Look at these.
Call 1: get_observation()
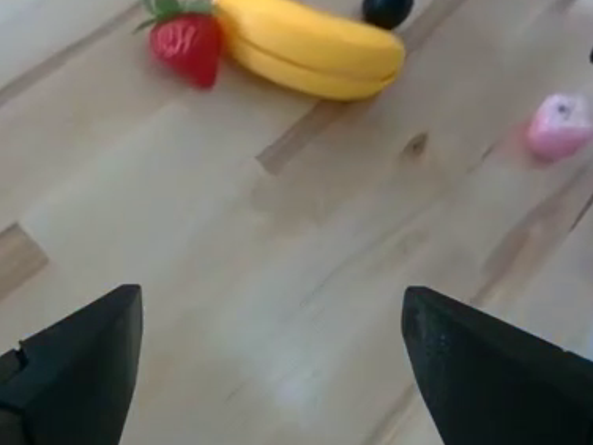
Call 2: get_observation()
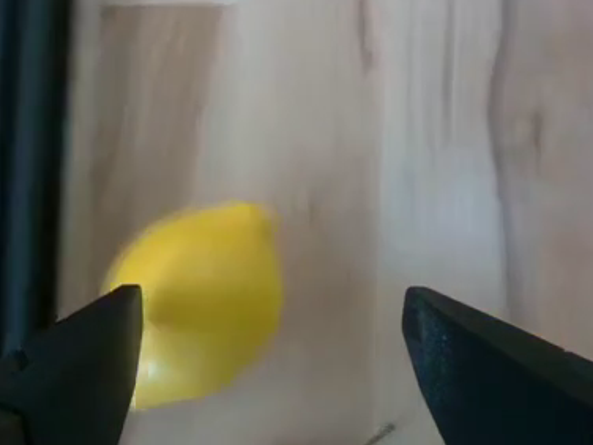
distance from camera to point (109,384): 8.1 cm
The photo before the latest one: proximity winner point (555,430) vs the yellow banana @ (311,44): Point (555,430)
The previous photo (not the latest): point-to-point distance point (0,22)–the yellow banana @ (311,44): 13.9 cm
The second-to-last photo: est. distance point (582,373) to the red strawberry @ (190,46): 18.4 cm
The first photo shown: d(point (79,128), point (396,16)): 16.3 cm
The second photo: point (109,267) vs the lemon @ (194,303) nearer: The lemon @ (194,303)
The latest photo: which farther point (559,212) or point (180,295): Point (559,212)
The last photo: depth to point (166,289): 12.8 cm
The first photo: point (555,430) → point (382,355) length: 16.1 cm
